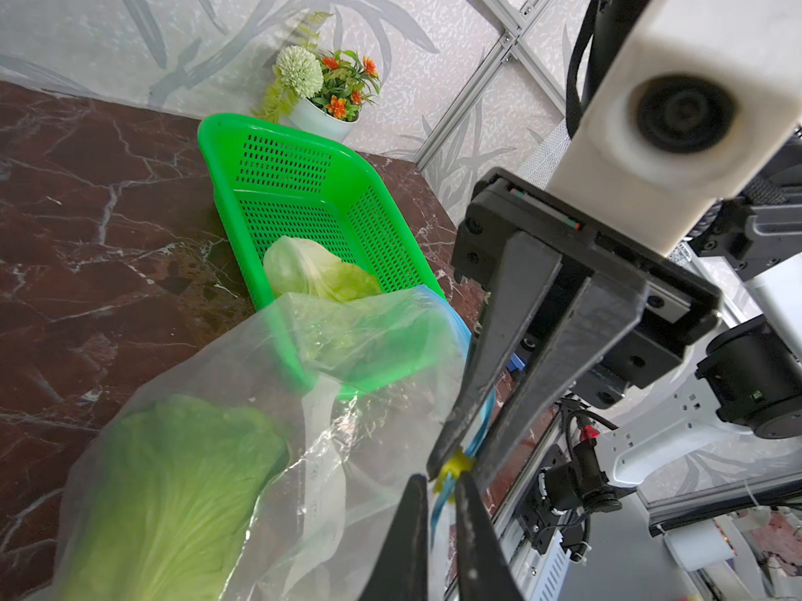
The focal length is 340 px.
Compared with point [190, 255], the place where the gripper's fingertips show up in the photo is lower.
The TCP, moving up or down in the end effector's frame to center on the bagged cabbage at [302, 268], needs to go 5.6 cm down.
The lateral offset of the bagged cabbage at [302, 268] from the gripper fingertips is 16.3 cm left.
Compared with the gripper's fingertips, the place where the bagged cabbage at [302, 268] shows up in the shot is higher.
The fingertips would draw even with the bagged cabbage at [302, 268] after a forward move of 29.6 cm.
